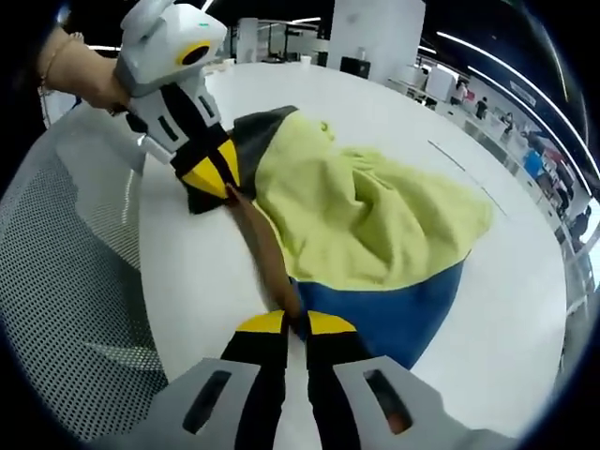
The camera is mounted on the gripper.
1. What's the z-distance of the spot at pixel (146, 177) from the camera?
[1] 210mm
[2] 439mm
[1] 210mm
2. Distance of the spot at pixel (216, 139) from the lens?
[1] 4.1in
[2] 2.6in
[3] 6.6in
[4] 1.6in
[3] 6.6in
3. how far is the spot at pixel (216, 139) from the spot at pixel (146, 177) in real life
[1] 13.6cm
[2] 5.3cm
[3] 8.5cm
[1] 13.6cm
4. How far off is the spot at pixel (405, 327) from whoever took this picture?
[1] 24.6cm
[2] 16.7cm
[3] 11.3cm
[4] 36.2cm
[3] 11.3cm
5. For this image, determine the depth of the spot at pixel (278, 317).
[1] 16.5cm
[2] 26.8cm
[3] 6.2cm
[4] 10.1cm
[4] 10.1cm
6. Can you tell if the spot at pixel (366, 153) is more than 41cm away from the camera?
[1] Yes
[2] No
[2] No
